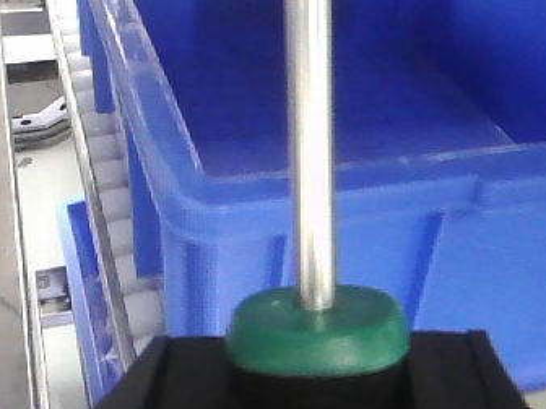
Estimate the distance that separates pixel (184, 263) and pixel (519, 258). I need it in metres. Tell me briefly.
Measured point to point, pixel (184, 263) and pixel (519, 258) are 0.155 m apart.

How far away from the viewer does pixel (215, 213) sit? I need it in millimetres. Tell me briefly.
Pixel (215, 213) lies at roughly 288 mm from the camera.

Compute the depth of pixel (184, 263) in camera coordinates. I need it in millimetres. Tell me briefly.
In camera coordinates, pixel (184, 263) has a depth of 325 mm.

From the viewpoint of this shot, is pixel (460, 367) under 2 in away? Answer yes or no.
No

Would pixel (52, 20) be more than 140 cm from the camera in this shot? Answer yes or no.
No

